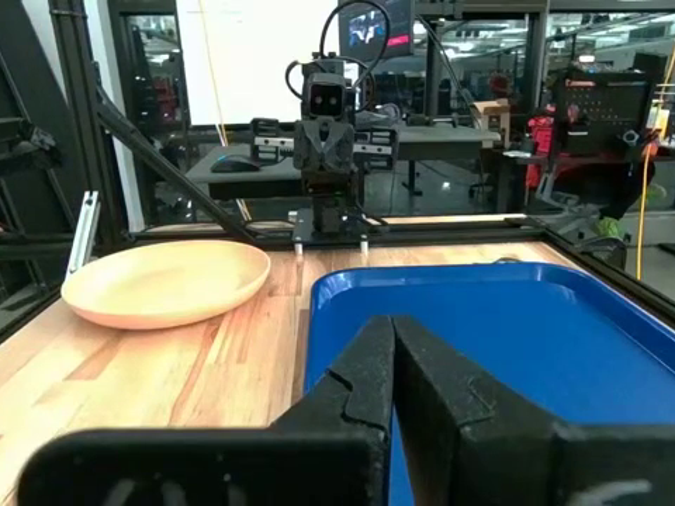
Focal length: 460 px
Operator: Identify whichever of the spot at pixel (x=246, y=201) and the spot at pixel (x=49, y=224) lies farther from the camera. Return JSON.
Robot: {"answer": "spot at pixel (x=49, y=224)"}
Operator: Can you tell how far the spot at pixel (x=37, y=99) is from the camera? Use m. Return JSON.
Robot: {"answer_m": 2.71}
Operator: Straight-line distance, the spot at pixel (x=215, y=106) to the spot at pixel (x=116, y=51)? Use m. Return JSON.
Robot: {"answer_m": 0.95}
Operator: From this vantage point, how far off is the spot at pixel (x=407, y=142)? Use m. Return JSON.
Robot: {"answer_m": 1.08}
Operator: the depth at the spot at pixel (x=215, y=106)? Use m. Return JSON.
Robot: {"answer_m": 2.94}
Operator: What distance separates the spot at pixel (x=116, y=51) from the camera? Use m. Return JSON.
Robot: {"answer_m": 3.23}
